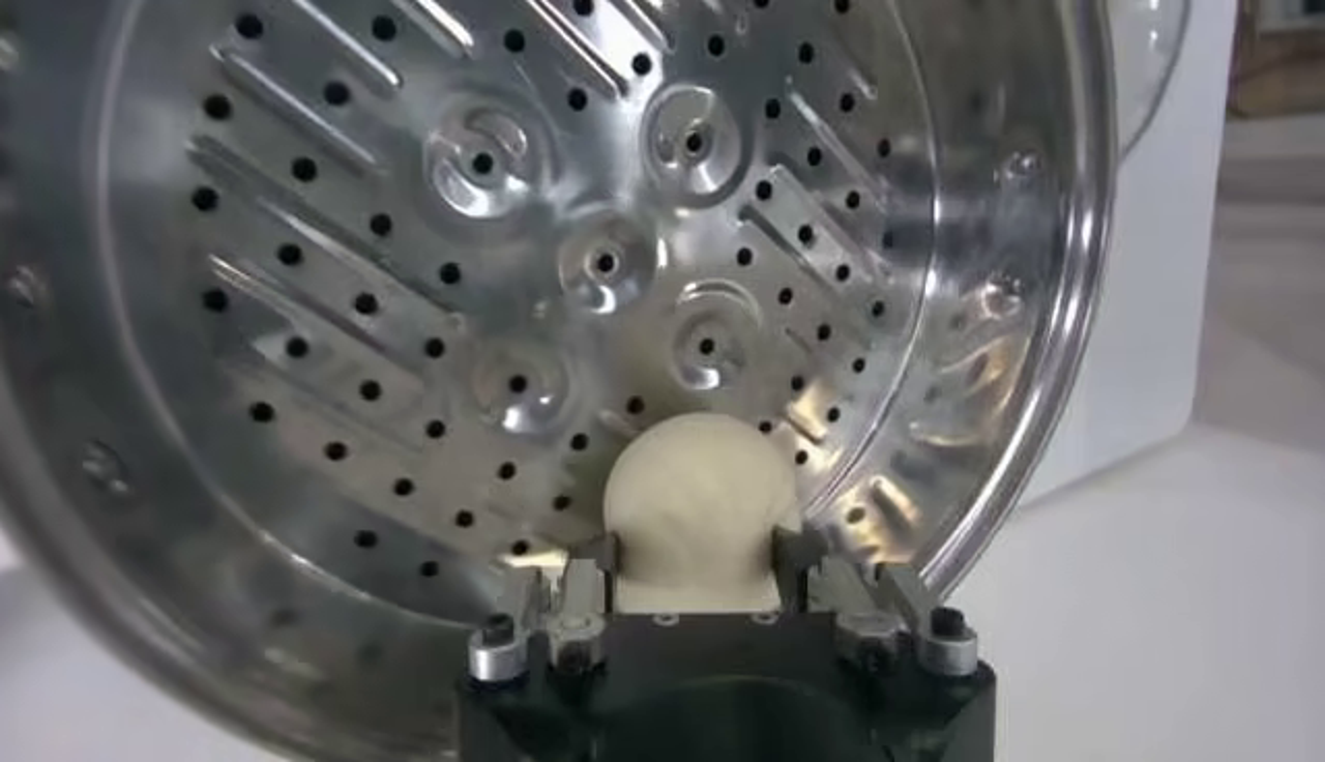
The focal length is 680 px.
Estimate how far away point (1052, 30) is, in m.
0.197
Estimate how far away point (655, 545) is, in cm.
23.3
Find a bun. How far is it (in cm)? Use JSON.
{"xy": [700, 508], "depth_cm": 23.4}
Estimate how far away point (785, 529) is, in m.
0.236
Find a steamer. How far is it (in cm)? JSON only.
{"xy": [371, 311], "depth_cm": 21.2}
